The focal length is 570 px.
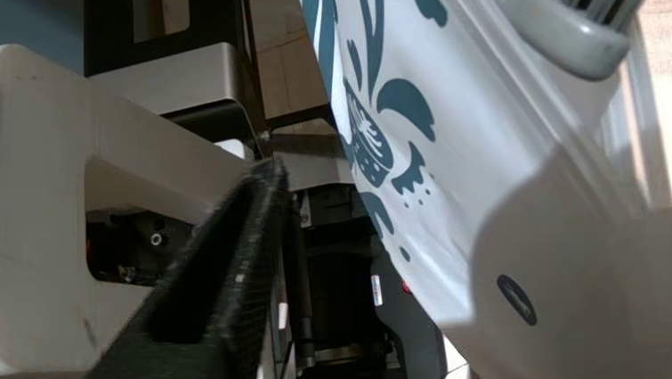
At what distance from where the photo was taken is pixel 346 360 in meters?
0.85

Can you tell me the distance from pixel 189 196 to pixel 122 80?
0.627ft

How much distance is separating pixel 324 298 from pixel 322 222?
11.7 centimetres

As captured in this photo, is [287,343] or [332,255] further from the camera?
[332,255]

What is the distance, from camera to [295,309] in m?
0.49

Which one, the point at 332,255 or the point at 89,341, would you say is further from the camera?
the point at 332,255

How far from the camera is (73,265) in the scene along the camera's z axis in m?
0.26

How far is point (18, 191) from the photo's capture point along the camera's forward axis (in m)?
0.24

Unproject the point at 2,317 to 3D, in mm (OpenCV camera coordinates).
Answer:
(-123, 48, 223)

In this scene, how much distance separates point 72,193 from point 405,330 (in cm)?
57.9

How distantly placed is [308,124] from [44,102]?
2.233 feet

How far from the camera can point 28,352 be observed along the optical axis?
230 mm

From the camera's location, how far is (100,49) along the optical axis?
1.775 feet

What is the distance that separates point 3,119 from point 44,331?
0.283 ft

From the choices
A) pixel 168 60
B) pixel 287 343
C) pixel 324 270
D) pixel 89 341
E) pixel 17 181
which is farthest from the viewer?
pixel 324 270

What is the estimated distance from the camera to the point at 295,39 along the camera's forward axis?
4.196 feet

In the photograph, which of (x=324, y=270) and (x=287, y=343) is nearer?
(x=287, y=343)

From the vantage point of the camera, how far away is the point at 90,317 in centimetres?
26.6

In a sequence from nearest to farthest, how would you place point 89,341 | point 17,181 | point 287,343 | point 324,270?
point 17,181
point 89,341
point 287,343
point 324,270

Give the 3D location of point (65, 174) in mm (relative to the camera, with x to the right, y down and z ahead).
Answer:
(-121, -7, 269)

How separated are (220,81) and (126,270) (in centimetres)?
16.7

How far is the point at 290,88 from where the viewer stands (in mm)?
1255

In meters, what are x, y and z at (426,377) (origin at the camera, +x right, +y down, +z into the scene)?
(0.122, 0.250, 0.753)
